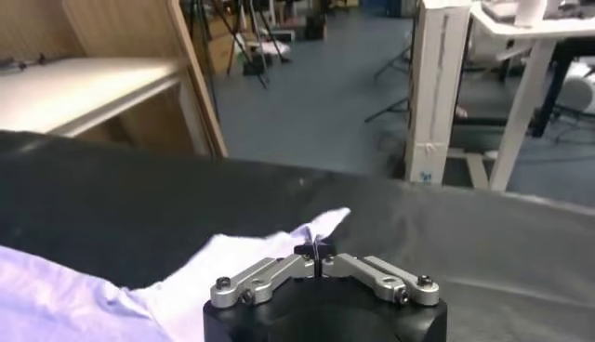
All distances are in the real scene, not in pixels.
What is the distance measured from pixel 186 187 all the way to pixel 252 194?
9.6 cm

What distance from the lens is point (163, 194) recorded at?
1.301 ft

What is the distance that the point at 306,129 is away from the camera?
227.1 cm

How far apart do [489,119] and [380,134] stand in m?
0.645

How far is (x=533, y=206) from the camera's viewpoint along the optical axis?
0.307 m

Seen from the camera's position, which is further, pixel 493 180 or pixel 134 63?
pixel 493 180

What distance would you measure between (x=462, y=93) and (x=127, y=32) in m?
2.360

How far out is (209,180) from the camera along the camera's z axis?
410 mm

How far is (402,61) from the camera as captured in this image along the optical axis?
3276 mm

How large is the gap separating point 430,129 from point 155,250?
933 millimetres

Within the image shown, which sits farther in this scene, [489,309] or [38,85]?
[38,85]

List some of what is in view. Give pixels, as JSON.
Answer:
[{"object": "T-shirt", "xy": [232, 260]}]

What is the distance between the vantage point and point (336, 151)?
6.488 ft

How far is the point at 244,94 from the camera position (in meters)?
3.032

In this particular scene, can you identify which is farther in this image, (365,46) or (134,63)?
(365,46)

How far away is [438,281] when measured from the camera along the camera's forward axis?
0.253 m

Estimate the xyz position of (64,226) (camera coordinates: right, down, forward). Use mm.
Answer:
(-283, 61, 366)

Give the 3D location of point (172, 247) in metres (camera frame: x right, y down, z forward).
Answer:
(-0.133, 0.075, 0.319)
